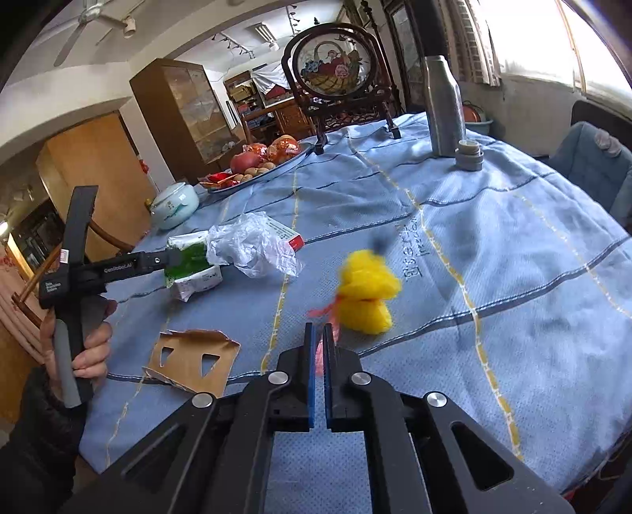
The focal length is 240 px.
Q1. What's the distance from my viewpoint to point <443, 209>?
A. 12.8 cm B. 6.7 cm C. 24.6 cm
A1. C. 24.6 cm

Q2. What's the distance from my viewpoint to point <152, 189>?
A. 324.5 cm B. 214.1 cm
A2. B. 214.1 cm

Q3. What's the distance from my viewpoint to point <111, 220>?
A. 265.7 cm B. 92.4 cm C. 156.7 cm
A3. C. 156.7 cm

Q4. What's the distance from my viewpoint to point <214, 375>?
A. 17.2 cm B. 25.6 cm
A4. A. 17.2 cm

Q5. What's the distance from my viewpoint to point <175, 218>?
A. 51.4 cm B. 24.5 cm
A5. A. 51.4 cm

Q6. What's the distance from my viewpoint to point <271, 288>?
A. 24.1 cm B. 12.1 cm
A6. A. 24.1 cm

